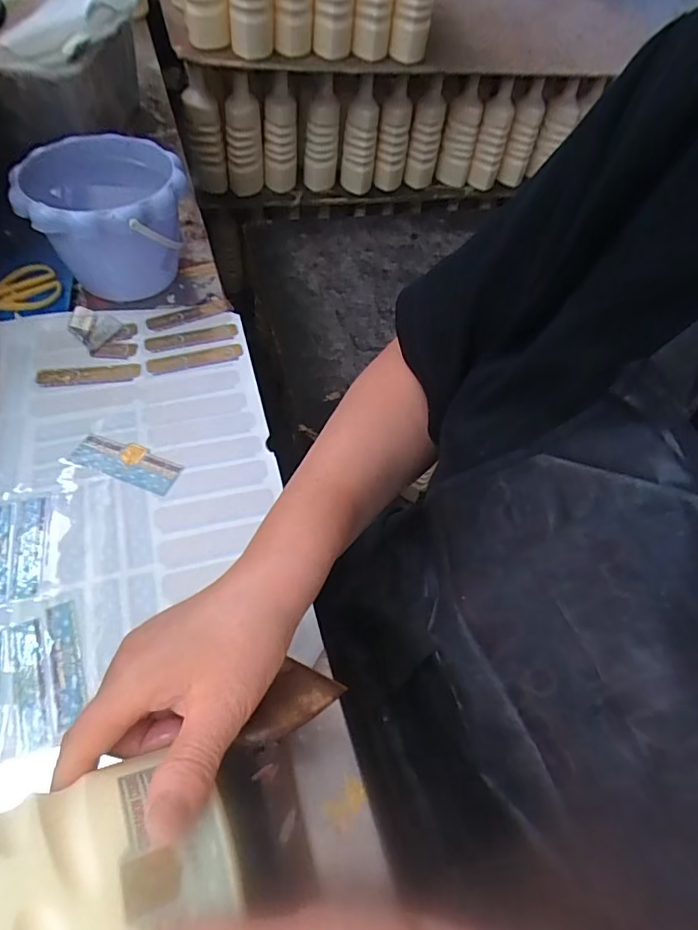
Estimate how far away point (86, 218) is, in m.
0.47
